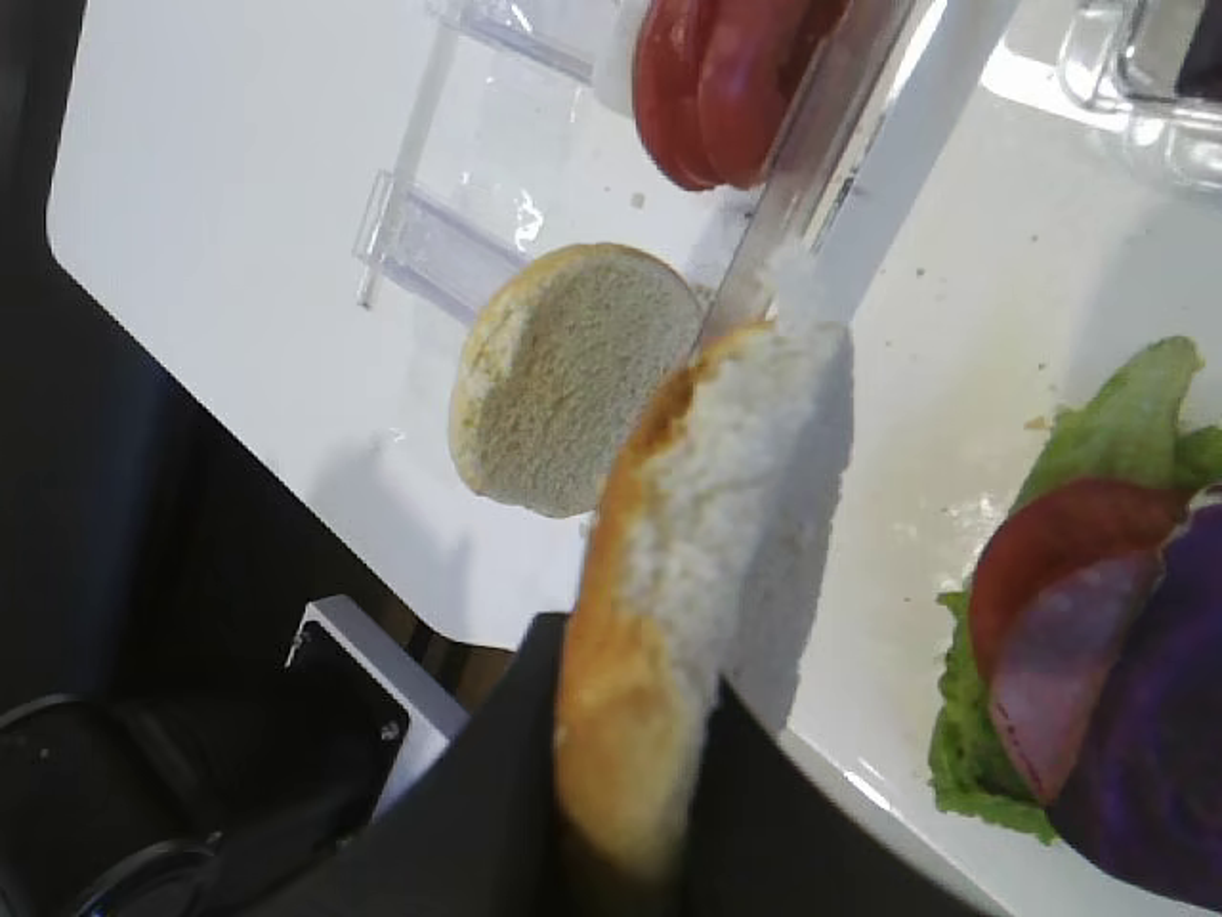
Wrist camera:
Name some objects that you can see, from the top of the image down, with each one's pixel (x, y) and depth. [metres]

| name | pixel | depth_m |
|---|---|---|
| red tomato slice | [673, 35] | 0.234 |
| red tomato slice | [757, 56] | 0.237 |
| clear plastic holder | [1125, 58] | 0.228 |
| red tomato | [716, 81] | 0.237 |
| clear plastic container | [520, 142] | 0.344 |
| clear plastic holder | [428, 245] | 0.375 |
| green lettuce leaf | [1129, 430] | 0.207 |
| red tomato slice | [1083, 522] | 0.202 |
| pink ham slice | [1054, 661] | 0.199 |
| purple cabbage | [1140, 799] | 0.189 |

